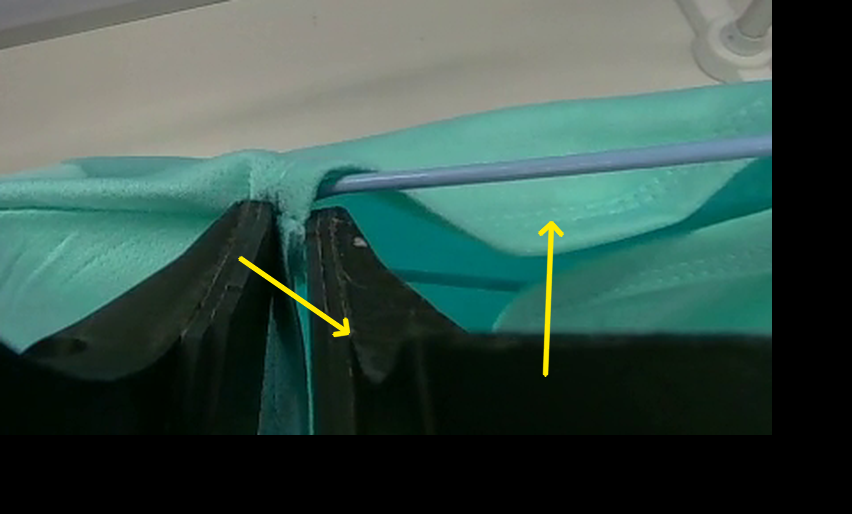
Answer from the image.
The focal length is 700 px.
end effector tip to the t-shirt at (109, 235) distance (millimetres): 44
